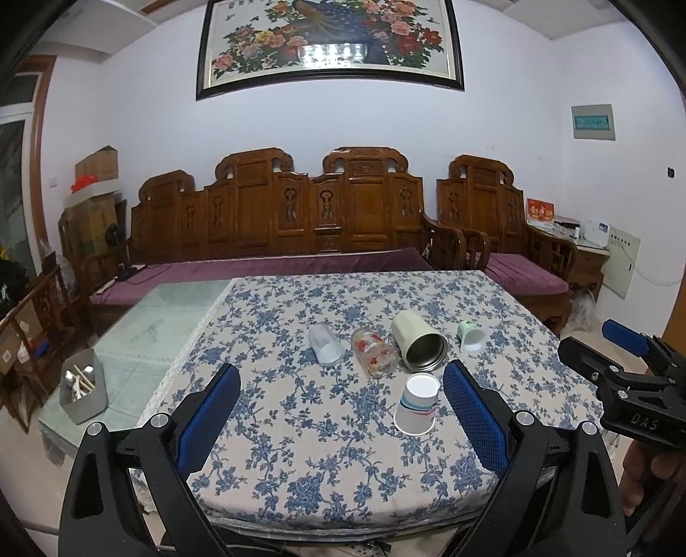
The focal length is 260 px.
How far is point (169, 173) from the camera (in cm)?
143.9
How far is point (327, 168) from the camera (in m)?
1.493
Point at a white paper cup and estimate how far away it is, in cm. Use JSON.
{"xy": [417, 404], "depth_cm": 34.1}
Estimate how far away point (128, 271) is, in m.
1.382
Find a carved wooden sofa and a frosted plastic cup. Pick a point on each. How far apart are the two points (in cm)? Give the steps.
Carved wooden sofa: at (279, 223), depth ~ 155.6 cm
Frosted plastic cup: at (325, 344), depth ~ 53.2 cm
Gap across the image ~ 63.4 cm
Depth gap = 155.6 - 53.2 = 102.4 cm
Total distance = sqrt(gap across the image**2 + depth gap**2) = sqrt(63.4**2 + 102.4**2) = 120.4 cm
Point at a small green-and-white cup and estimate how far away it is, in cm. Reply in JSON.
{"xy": [470, 335], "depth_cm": 53.2}
